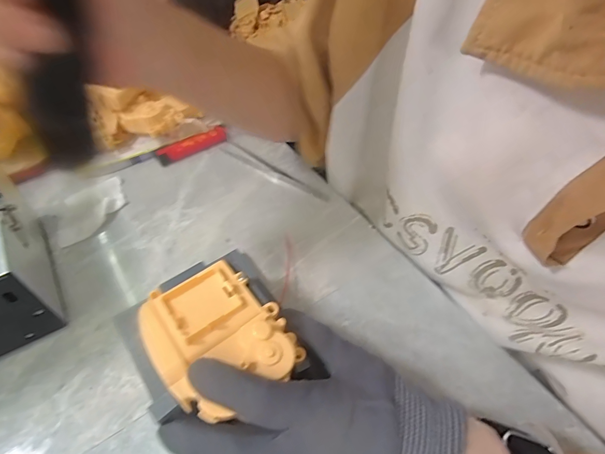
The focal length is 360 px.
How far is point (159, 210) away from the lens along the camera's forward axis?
33.6 centimetres

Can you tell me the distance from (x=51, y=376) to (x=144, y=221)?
14.3 cm

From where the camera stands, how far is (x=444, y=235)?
290 millimetres

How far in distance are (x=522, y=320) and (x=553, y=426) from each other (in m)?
0.069

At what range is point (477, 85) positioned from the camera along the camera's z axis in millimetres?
208

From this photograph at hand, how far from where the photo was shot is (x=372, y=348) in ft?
0.897

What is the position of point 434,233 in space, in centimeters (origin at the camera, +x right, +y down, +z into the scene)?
(10.2, 0.5, 29.3)

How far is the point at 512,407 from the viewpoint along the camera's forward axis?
25.6cm

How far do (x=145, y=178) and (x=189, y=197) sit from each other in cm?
5.4

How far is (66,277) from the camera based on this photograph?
0.937ft

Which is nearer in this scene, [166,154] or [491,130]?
[491,130]

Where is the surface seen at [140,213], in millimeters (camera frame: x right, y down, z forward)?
(-154, -13, 332)

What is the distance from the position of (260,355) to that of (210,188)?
8.20 inches

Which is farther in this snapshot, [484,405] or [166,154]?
[166,154]

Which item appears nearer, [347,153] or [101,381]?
[101,381]

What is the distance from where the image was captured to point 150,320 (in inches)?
8.34

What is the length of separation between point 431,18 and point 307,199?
19.1 cm

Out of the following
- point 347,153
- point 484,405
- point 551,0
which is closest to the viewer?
point 551,0

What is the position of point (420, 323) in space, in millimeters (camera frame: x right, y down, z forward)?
(91, 75, 290)

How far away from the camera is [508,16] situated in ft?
0.563

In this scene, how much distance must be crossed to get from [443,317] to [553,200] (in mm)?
134

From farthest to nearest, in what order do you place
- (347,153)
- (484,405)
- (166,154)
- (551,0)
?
(166,154)
(347,153)
(484,405)
(551,0)

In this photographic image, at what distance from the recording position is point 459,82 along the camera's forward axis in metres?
0.214
